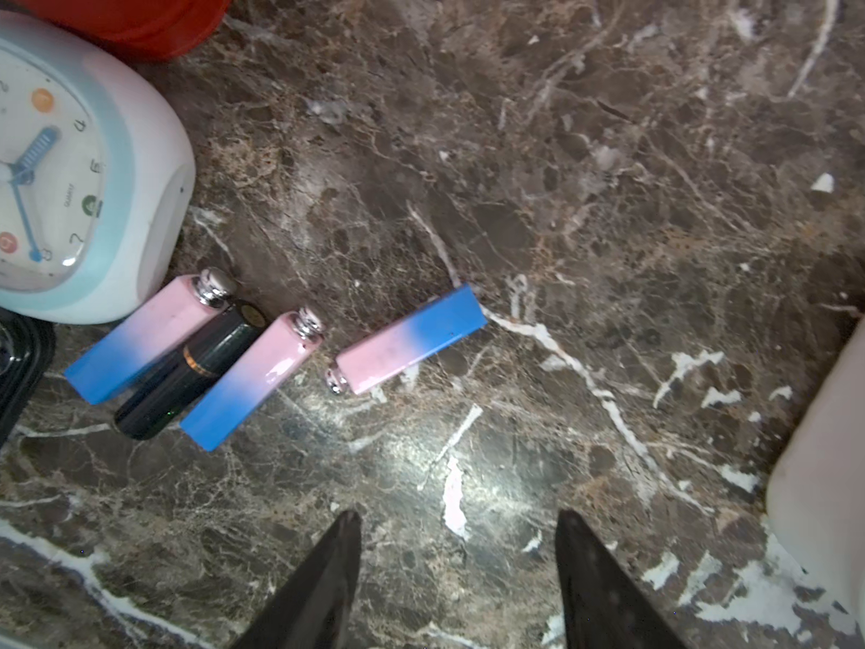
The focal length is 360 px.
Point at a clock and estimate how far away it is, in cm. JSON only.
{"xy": [36, 169], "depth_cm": 13.4}
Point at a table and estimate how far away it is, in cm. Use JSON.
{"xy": [568, 169], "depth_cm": 17.4}
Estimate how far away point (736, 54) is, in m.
0.17
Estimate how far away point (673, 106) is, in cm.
17.1
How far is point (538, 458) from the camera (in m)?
0.20
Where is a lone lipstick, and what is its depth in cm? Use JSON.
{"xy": [412, 336], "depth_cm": 16.5}
